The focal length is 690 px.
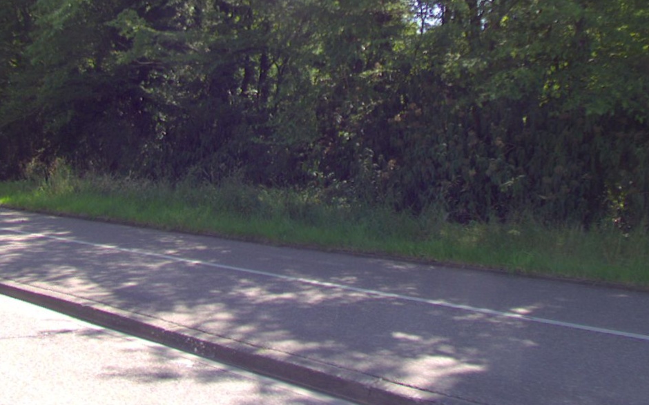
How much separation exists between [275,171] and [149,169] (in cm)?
330

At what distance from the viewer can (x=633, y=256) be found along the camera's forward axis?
9.10 meters

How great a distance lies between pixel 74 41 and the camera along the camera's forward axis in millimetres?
16620

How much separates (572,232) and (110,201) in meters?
8.85

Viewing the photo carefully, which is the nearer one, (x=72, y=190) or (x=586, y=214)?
(x=586, y=214)

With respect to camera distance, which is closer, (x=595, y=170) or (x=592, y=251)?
(x=592, y=251)

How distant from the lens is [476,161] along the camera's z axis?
453 inches

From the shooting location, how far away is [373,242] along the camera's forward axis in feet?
33.8

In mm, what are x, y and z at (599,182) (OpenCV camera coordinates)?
(4349, -355, 11741)

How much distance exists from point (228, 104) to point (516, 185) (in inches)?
451

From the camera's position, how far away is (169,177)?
1781 centimetres

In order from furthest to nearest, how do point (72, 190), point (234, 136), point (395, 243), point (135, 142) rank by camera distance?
point (135, 142)
point (234, 136)
point (72, 190)
point (395, 243)

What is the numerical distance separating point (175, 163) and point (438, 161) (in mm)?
8222

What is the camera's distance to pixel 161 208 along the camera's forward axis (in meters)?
13.3

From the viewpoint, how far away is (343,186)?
56.2 feet

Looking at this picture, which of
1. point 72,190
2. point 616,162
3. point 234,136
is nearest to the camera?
point 616,162

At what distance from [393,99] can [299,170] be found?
3.56 metres

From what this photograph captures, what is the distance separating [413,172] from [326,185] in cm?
316

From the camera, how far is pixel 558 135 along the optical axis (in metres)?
12.1

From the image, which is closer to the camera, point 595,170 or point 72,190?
point 595,170

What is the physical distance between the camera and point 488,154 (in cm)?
1163

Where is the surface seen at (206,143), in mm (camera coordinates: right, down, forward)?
(-3144, -1536, 18158)

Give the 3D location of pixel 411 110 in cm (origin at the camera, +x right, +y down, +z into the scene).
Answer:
(175, -183, 1427)
